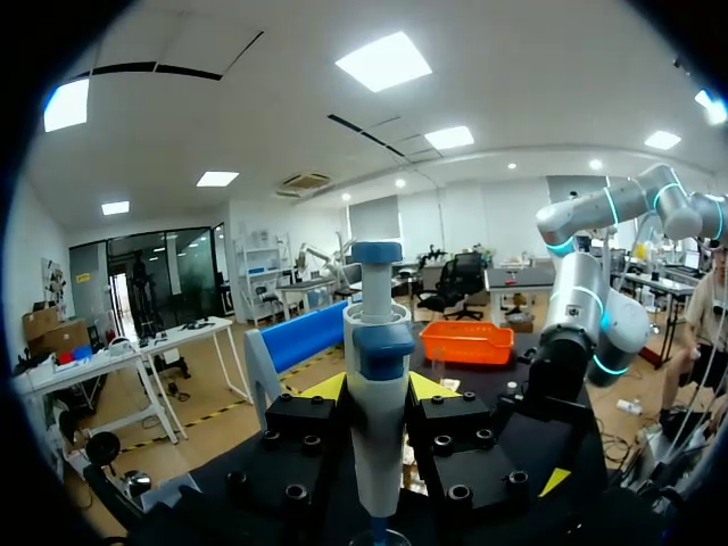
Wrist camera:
> Depth of the point at (537, 254) from the viewer?
about 4.37 m
> Distance from camera to the point at (460, 105) minus distance to the point at (245, 110): what is it?
about 0.36 m
> what's the gap in depth from the point at (408, 179) to the point at (375, 224)
about 1.77 m
> Are the camera and the point at (457, 197) separated by more than 2 m?
yes
> What is the direct line distance between the point at (245, 110) and the point at (460, 105)?
about 2.20 m
> What depth would a depth sensor at the camera report for the point at (487, 192)?
about 4.67 m
